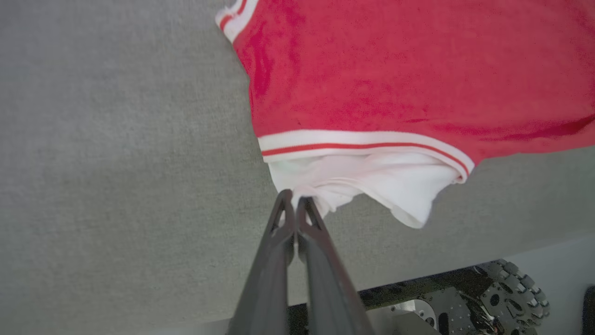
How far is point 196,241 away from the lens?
174 millimetres

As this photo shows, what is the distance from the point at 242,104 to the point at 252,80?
0.020m

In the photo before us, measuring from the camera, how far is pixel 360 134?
169mm

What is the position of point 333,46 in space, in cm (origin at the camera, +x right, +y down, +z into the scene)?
(2.7, -8.1, 16.2)

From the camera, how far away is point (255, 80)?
0.521 ft

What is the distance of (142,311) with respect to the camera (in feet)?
0.558

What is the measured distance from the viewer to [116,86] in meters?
0.154

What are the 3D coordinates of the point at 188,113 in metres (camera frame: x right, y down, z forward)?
(-0.077, -0.034, 0.164)

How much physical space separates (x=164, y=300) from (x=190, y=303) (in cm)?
1.9

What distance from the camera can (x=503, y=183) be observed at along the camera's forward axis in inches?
8.08

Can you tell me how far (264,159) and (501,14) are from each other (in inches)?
9.43

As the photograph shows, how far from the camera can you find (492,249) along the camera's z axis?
20.8 centimetres

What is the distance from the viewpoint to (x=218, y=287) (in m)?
0.178

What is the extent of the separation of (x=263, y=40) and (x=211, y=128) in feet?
0.236

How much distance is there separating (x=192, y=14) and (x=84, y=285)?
0.213m

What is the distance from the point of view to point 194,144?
0.168m

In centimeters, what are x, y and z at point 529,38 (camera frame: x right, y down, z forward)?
(21.1, -10.9, 19.2)
